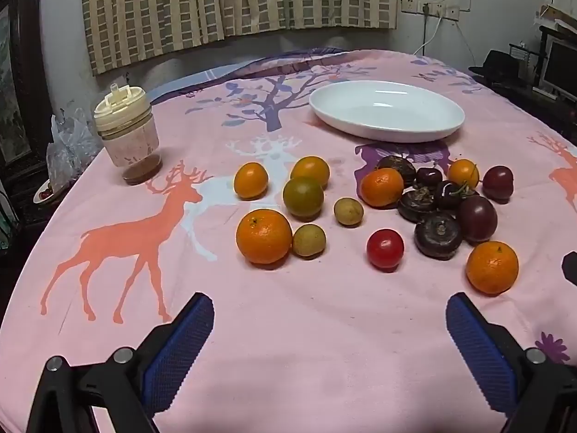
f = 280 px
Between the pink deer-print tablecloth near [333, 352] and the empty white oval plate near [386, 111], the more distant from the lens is the empty white oval plate.
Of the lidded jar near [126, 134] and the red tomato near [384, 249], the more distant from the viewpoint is the lidded jar.
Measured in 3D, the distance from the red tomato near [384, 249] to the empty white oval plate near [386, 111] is 13 inches.
